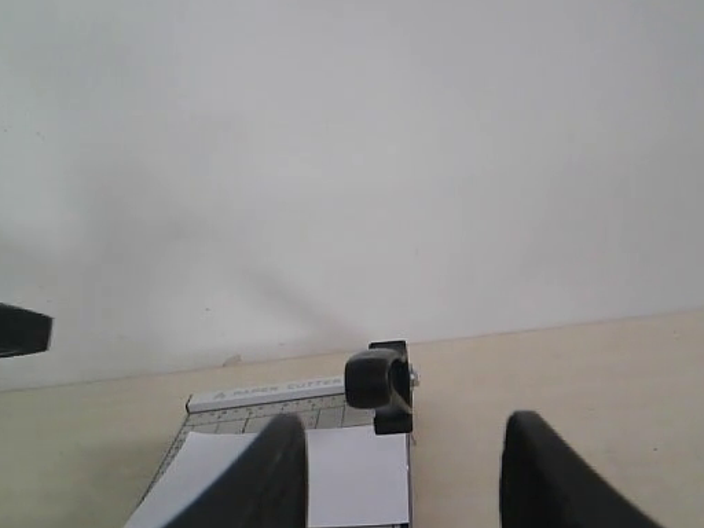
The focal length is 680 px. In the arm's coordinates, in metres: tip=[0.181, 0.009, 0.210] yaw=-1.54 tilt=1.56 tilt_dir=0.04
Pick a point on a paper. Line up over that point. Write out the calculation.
Paper: at (359, 487)
Spot straight below the gripper: below the image
Error right in the image ~ -0.057 m
Error up in the image ~ 0.266 m
Image right, in the arm's axes = (cos(yaw), sin(yaw)) = (cos(-1.54), sin(-1.54)) = (0.031, -1.000)
Image up, in the arm's axes = (-sin(yaw), cos(yaw)) = (1.000, 0.031)
Move = error right * image right + error up * image up = -0.057 * (0.031, -1.000) + 0.266 * (1.000, 0.031) = (0.264, 0.065) m
Goal = tip + move = (0.181, 0.009) + (0.264, 0.065) = (0.445, 0.074) m
Distance to move = sqrt(0.264**2 + 0.065**2) = 0.272 m
Lined up to begin with (within 0.02 m)? 0.272 >= 0.02, so no
